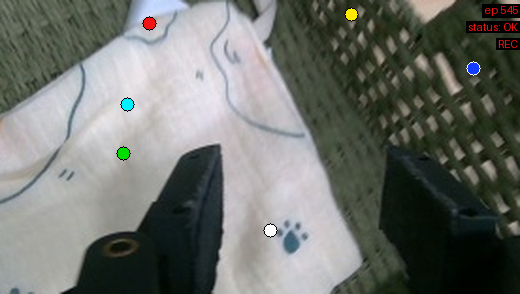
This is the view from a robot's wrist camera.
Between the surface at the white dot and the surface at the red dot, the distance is 10.7cm.
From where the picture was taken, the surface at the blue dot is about 15.4cm away.
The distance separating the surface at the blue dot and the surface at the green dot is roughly 14.3cm.
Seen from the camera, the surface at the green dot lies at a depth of 17.1cm.
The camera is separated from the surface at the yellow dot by 19.9cm.
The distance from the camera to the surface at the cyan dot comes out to 17.3cm.
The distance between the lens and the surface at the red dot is 18.3cm.
